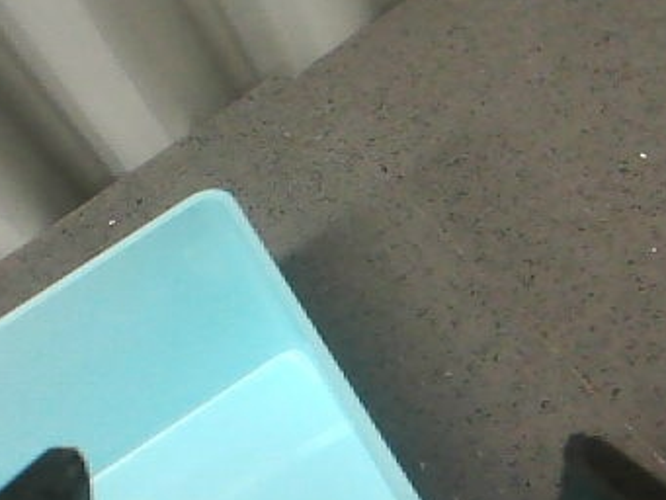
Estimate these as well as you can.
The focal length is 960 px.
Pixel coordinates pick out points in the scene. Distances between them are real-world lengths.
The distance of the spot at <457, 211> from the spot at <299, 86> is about 14.7 cm.
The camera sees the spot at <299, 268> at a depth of 47.3 cm.
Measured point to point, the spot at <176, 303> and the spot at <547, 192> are 18.3 cm apart.
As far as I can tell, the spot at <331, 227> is 48.4 cm from the camera.
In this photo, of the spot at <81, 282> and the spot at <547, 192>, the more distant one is the spot at <547, 192>.
